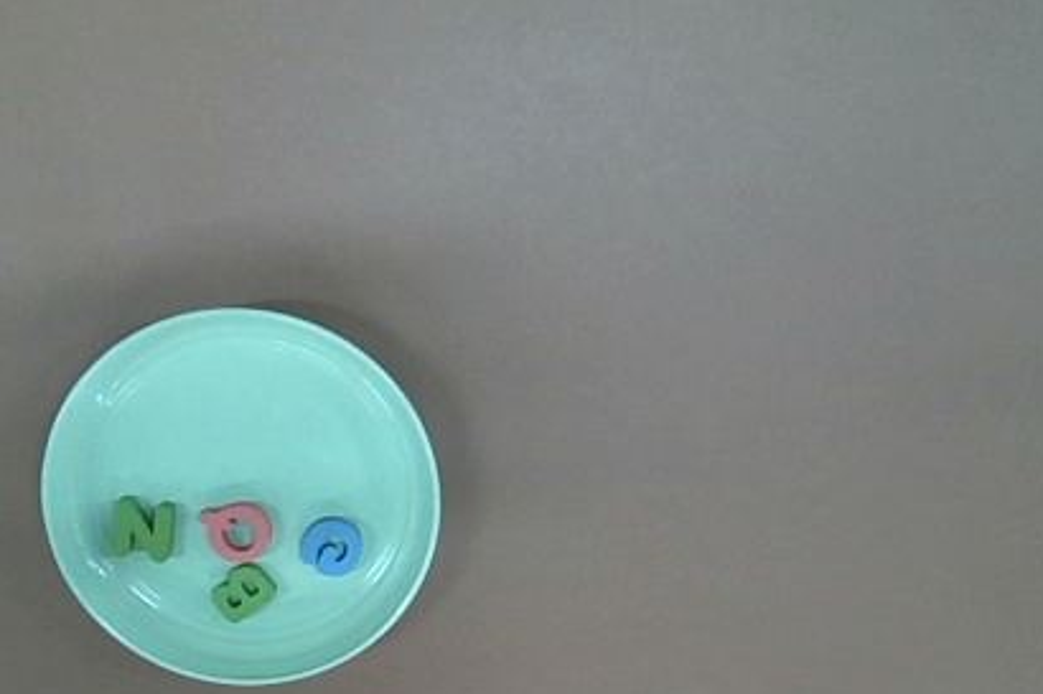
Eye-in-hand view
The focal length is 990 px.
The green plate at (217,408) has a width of 19.8 centimetres.
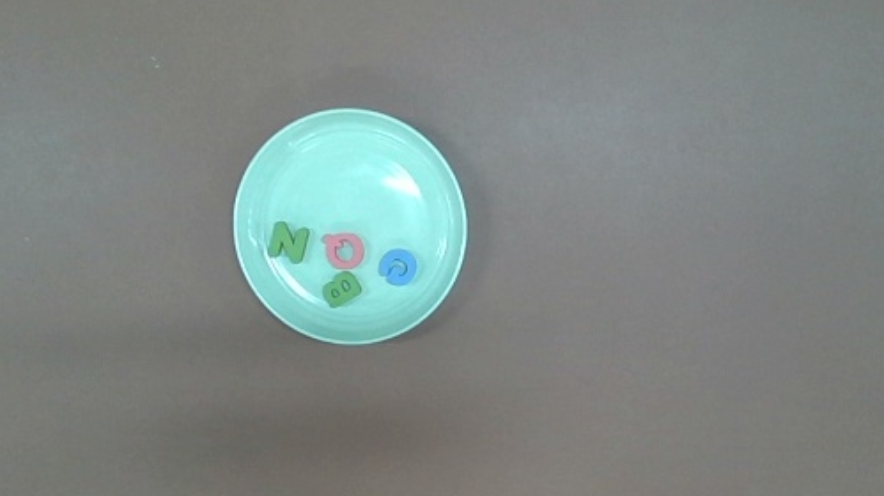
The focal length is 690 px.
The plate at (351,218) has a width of 19.8 centimetres.
